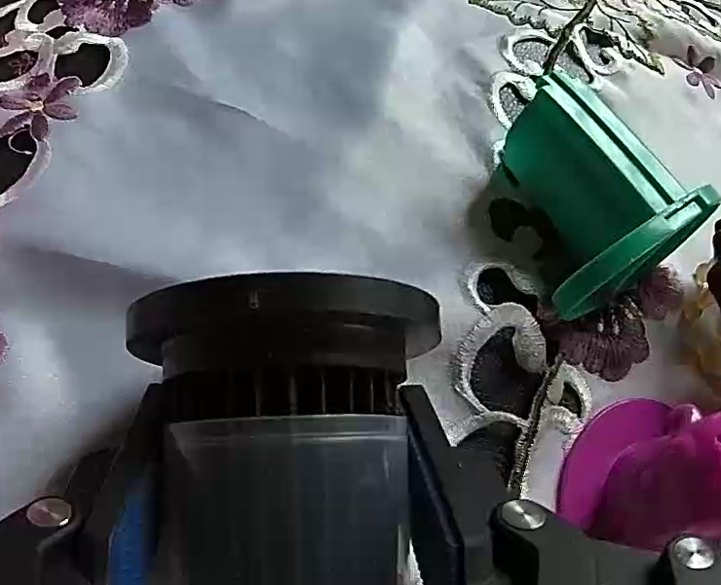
Say the depth of the surface at (65, 444). [centimeters]
Answer:
11.7
So how far is the surface at (719, 113) from the surface at (205, 187) (centimeters)?
Answer:
22.2
What's the straight distance from the surface at (633, 490) over to the surface at (65, 444) (centimeters)?
Answer:
13.1
Tell me how far into the scene the surface at (719, 113) sits, measured from the camera. [centimeters]
Answer:
22.5
Tell me the distance from the viewpoint to the surface at (372, 40). [centimeters]
Answer:
19.3
Check whether the distance from the camera to the surface at (633, 490) exceeds 30 cm.
Answer:
no
What's the spatial distance between the surface at (363, 64) and the surface at (372, 40) (centimeters)?
Answer:
1.3
